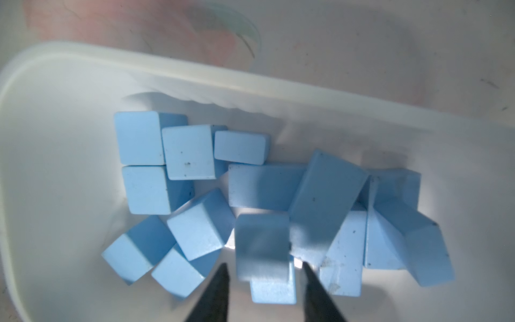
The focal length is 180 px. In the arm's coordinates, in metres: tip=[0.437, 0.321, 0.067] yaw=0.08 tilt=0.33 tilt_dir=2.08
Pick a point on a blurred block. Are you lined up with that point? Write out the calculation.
Blurred block: at (262, 245)
Spot straight below the gripper: (263, 260)
Error right in the image ≈ -0.001 m
Error up in the image ≈ 0.008 m
Image right, in the arm's axes = (cos(yaw), sin(yaw)) = (cos(0.08), sin(0.08)) = (0.997, 0.080)
Image up, in the arm's axes = (-sin(yaw), cos(yaw)) = (-0.080, 0.997)
Move = error right × image right + error up × image up = -0.001 × (0.997, 0.080) + 0.008 × (-0.080, 0.997) = (-0.002, 0.008) m
Goal = tip + move = (0.437, 0.321) + (-0.002, 0.008) = (0.435, 0.329) m
Length of the move = √((-0.002)² + 0.008²) = 0.008 m
Lined up (within 0.02 m)? 0.008 < 0.02, so yes
